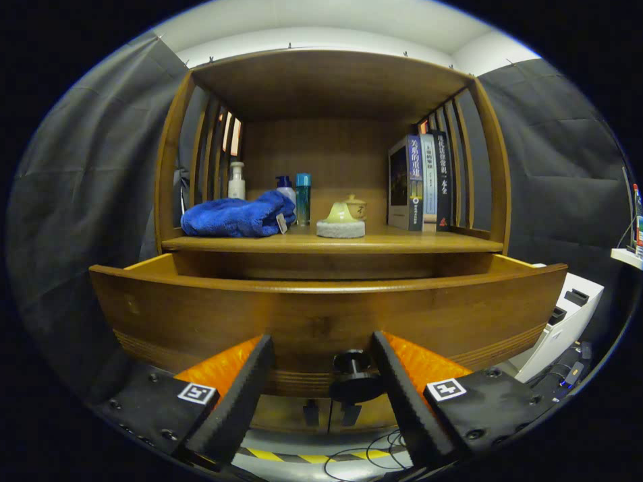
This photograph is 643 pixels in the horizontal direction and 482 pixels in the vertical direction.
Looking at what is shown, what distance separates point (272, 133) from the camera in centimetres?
59.4

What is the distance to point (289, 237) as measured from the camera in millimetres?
336

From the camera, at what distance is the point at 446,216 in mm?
438

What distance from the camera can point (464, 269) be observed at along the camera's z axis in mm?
337

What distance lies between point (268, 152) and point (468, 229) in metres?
0.58

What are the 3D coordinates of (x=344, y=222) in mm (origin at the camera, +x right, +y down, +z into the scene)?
(34, -31, 326)

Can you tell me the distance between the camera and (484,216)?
1.03 metres

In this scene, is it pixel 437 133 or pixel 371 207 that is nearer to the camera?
pixel 437 133

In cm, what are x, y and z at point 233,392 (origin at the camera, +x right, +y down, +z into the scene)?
(-3.9, 7.4, 6.7)

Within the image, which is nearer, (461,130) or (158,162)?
(158,162)

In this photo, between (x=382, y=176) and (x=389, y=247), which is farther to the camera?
(x=382, y=176)

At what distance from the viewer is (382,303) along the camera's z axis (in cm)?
13.8

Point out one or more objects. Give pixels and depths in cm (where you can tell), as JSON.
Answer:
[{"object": "yellow-topped scrubbing sponge", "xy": [341, 224], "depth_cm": 32.5}, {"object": "blue towel", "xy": [237, 217], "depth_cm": 31.0}, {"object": "black round knob", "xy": [353, 372]}, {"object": "wooden drawer", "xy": [325, 315], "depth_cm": 13.9}, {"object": "white pump bottle", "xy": [236, 181], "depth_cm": 51.7}, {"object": "white box", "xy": [565, 321]}]

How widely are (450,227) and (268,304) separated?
457 mm

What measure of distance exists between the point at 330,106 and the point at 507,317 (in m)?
0.65

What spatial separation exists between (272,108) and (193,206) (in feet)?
1.30

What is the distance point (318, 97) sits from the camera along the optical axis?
447 mm

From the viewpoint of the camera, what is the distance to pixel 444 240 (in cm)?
32.2
